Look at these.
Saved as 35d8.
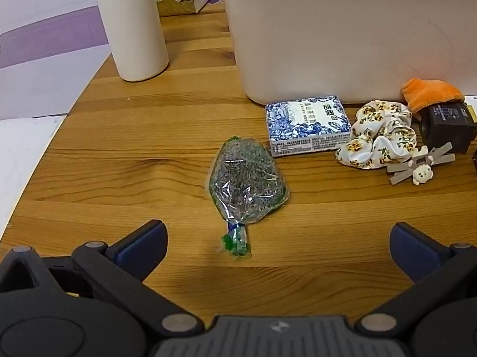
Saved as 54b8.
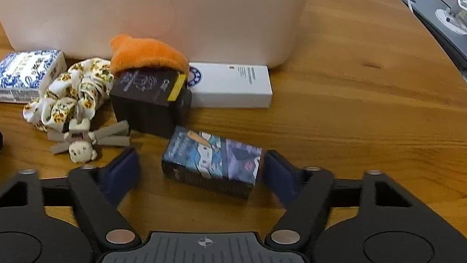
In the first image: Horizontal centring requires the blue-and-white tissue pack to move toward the left.
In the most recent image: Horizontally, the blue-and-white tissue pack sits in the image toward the left.
